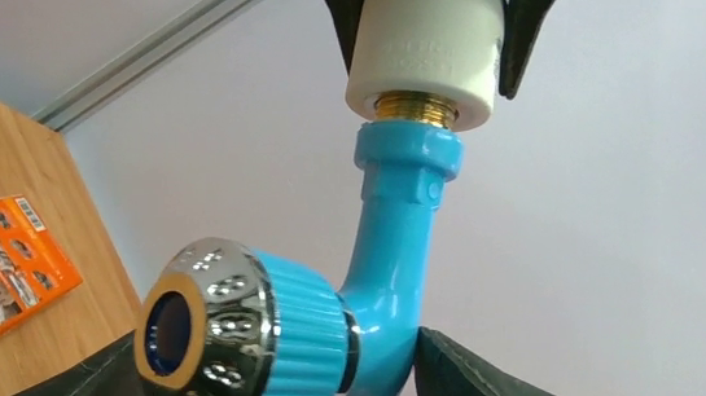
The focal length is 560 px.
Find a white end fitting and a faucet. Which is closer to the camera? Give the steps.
White end fitting: pixel (429, 38), depth: about 12.4 cm
Faucet: pixel (272, 353), depth: about 9.6 cm
Compare the depths: 9.6 < 12.4
Closer to the camera: faucet
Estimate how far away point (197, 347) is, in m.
0.09
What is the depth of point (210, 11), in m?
0.73
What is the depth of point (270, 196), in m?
0.71
